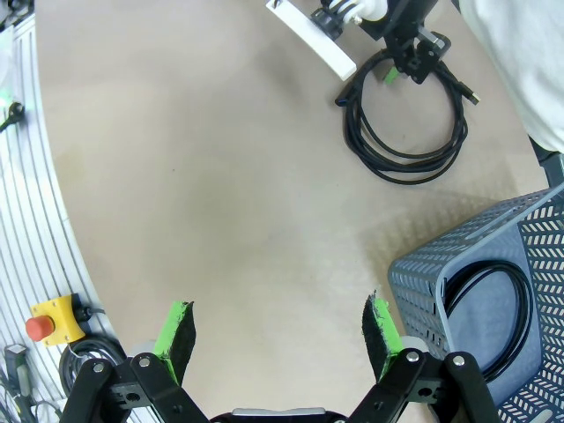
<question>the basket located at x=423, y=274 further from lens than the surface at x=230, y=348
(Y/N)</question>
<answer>N</answer>
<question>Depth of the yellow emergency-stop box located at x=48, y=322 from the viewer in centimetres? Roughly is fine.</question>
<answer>Its depth is about 38 cm.</answer>
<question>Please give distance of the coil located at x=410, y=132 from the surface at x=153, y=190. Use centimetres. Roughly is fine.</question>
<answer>30 cm</answer>
